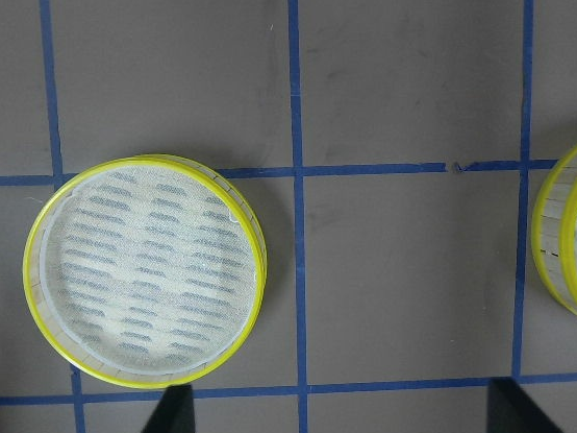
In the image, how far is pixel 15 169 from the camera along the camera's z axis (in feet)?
1.629

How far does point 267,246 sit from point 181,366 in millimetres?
147

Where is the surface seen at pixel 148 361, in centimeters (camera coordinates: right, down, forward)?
(-14.2, 14.7, 49.5)

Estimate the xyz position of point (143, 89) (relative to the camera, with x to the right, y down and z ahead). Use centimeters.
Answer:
(-14.5, -12.7, 48.6)

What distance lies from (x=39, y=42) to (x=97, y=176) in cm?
14.9

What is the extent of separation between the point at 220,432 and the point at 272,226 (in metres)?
0.238

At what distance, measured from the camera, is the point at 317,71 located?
48.5cm

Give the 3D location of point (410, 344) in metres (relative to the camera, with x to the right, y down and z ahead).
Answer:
(0.134, 0.140, 0.528)

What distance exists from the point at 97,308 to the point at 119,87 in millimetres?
221

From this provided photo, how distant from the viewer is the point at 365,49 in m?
0.482

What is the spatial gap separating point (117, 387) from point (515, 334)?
0.440 meters

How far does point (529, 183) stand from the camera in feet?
1.654

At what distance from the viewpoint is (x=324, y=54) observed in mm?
482

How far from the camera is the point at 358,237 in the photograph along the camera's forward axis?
510 mm

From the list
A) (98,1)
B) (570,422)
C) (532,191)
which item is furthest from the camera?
(570,422)

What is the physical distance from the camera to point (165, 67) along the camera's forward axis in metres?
0.483

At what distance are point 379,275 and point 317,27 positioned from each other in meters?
0.262

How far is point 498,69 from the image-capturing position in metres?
0.486

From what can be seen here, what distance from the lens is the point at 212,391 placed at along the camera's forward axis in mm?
533

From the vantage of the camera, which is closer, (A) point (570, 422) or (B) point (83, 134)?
(B) point (83, 134)

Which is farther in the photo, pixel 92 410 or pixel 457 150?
pixel 92 410

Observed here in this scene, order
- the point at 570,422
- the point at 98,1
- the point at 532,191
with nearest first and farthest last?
the point at 98,1 < the point at 532,191 < the point at 570,422

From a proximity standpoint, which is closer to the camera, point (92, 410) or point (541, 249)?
point (541, 249)
